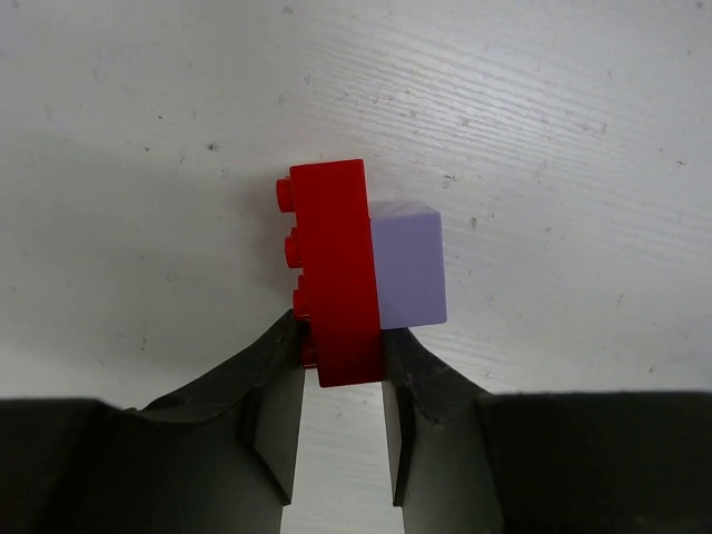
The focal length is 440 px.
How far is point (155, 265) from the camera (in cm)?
14.7
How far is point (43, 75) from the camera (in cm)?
13.0
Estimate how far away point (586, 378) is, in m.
0.179
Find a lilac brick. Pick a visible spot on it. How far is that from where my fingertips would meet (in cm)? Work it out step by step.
Where the fingertips would meet: pixel (342, 320), depth ≈ 14.9 cm
Lilac brick: pixel (406, 228), depth ≈ 11.8 cm
Forward = object depth − fingertip depth = 11.8 − 14.9 = -3.1 cm
Right of the fingertips ≈ 1.9 cm
Down from the fingertips ≈ -2.8 cm
Straight-line distance = √(forward² + right² + down²) = √((-3.1)² + 1.9² + (-2.8)²) = 4.6 cm
